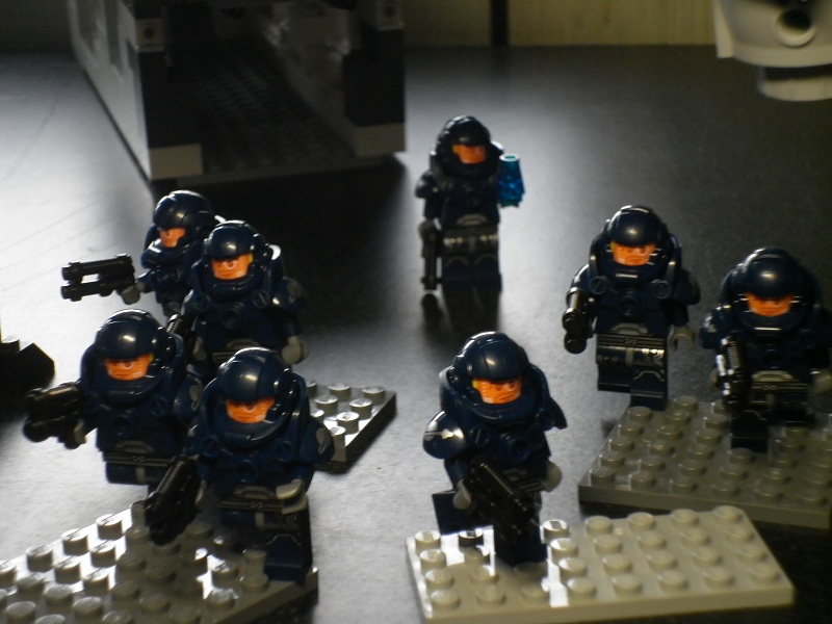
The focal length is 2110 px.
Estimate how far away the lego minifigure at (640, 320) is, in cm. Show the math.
Opposite edges: (664, 223), (598, 389)
Physical span ≈ 3.7 cm
Apparent span = √((664 - 598)² + (389 - 223)²) = 179 px
Depth = focal length × physical span / apparent span = 2110 × 3.7 / 179 = 43.6 cm
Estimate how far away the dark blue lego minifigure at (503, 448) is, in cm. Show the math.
Opposite edges: (494, 331), (453, 533)
Physical span ≈ 3.7 cm
Apparent span = √((494 - 453)² + (533 - 331)²) = 206 px
Depth = focal length × physical span / apparent span = 2110 × 3.7 / 206 = 37.9 cm
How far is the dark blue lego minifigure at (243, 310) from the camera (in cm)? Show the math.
Opposite edges: (213, 229), (213, 375)
Physical span ≈ 3.0 cm
Apparent span = 375 - 229 = 146 px
Depth = focal length × physical span / apparent span = 2110 × 3.0 / 146 = 43.4 cm
